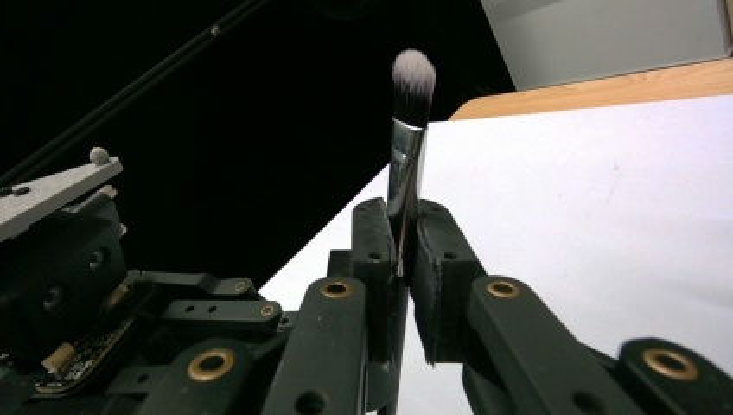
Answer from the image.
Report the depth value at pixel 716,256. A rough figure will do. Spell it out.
Two hundred twenty-eight millimetres.
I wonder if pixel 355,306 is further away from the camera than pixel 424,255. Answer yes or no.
No.
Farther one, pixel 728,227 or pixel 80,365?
Pixel 728,227.
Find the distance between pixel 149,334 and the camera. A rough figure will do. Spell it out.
One hundred forty-three millimetres.
